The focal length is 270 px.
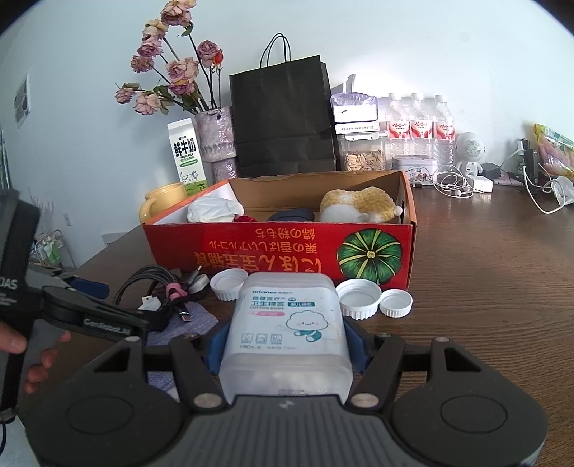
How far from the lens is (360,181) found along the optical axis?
1.356 feet

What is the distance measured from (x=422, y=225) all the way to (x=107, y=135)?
48.36 inches

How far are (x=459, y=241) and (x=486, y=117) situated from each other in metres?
0.520

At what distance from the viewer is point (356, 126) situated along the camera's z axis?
515 millimetres

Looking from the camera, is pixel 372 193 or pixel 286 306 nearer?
pixel 286 306

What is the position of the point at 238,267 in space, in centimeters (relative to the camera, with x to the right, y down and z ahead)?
(-5.4, 0.9, 29.5)

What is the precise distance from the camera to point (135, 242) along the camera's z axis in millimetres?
491

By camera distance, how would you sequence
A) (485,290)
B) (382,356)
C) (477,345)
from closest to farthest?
(382,356)
(477,345)
(485,290)

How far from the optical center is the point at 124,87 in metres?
0.565

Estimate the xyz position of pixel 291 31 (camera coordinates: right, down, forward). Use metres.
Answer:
(0.013, -0.630, 0.542)

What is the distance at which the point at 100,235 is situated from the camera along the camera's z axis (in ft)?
3.964

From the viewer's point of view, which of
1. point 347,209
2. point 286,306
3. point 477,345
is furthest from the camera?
point 347,209

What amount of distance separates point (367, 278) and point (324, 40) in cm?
67.4

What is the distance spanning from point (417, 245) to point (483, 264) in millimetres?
92

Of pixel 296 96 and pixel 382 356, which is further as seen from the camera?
pixel 296 96

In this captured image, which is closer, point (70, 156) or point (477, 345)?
point (477, 345)

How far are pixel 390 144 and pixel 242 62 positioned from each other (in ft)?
1.592

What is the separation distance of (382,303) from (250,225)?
0.467ft

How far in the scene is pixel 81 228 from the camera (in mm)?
1244

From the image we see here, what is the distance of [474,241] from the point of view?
29.9cm

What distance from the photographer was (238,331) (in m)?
0.112

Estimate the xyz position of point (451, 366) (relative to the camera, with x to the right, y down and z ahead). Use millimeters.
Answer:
(56, 36, 73)

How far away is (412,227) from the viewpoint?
204 mm
